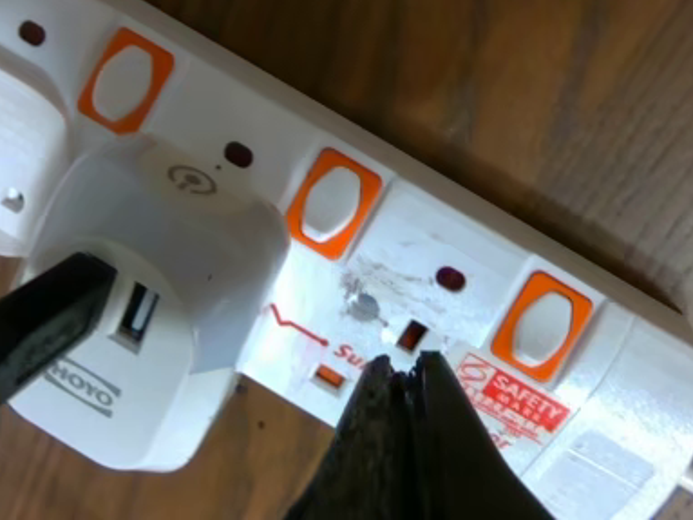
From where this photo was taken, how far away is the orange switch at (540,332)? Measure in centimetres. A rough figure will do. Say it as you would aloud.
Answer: thirteen centimetres
